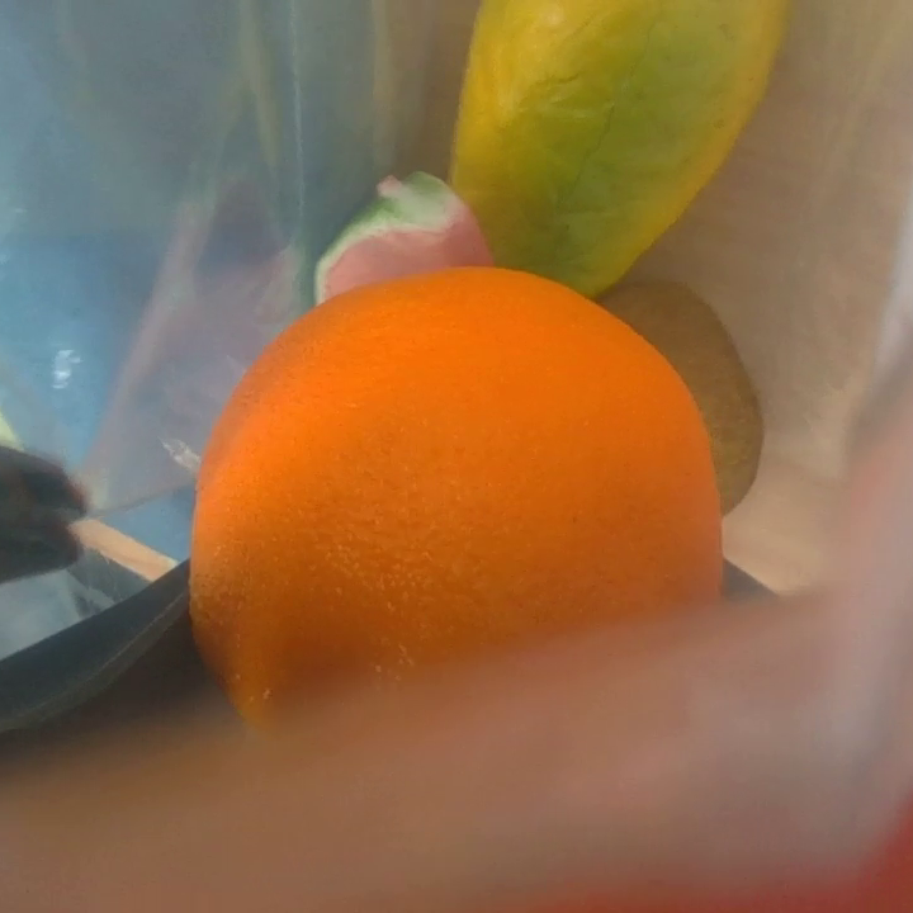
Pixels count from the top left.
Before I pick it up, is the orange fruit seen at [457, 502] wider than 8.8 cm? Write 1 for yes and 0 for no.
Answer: 0
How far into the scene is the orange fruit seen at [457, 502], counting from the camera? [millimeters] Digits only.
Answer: 85
